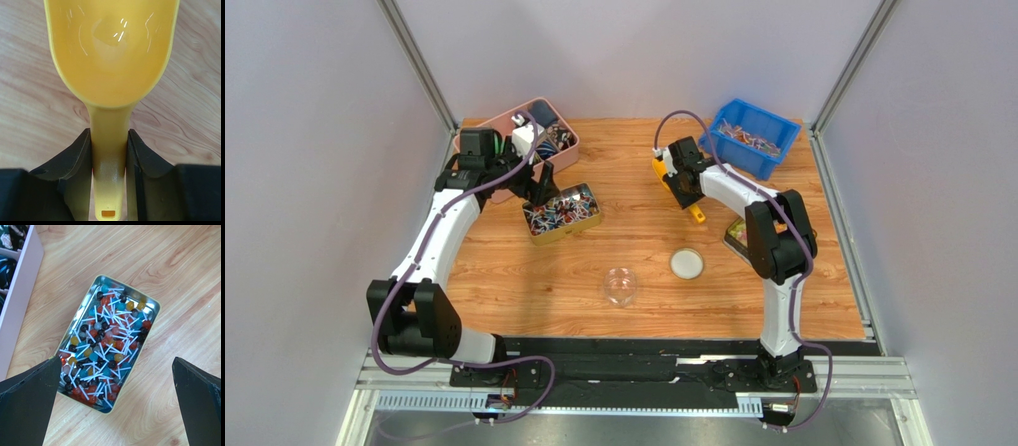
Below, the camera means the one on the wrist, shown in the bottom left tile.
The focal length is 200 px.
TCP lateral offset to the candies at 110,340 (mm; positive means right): -13
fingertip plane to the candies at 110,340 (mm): 131
